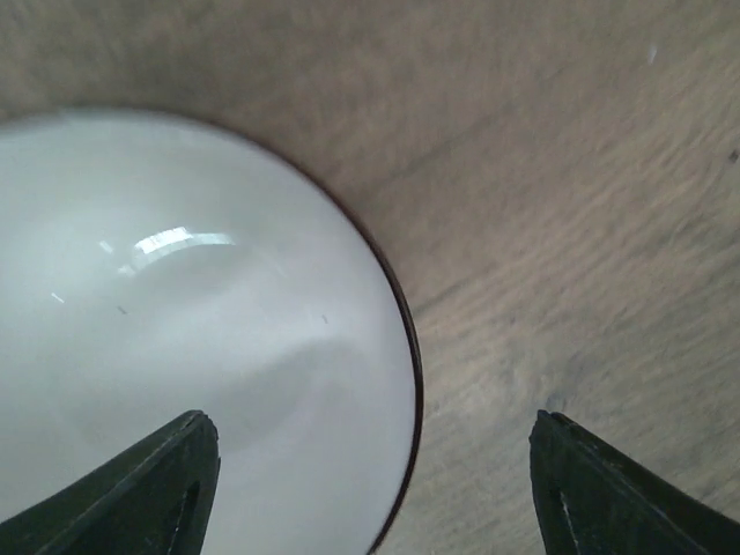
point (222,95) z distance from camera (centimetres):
14.0
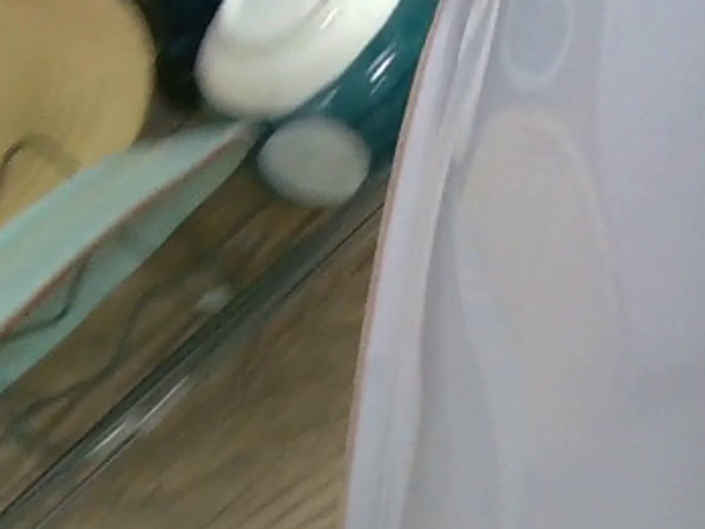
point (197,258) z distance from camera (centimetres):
39.2
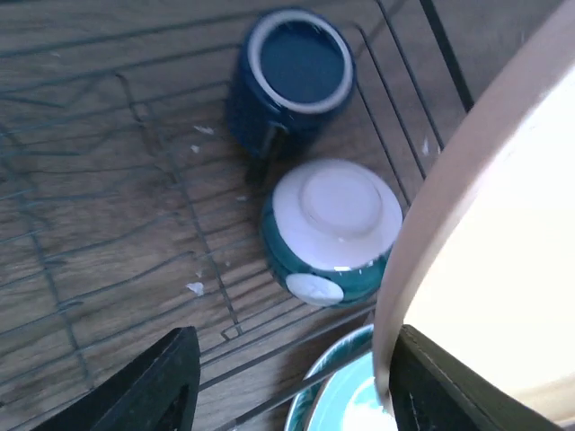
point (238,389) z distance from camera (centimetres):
29.2
